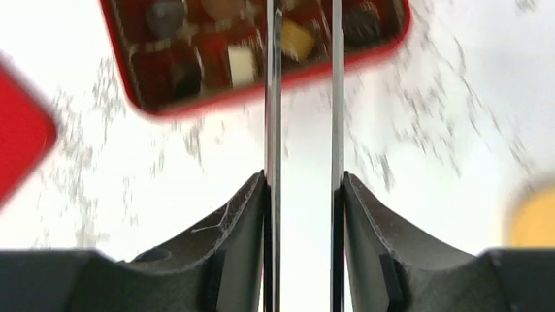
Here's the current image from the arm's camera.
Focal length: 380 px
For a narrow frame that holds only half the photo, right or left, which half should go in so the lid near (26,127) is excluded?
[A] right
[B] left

[A]

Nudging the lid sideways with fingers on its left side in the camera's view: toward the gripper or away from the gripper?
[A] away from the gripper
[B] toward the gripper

[B]

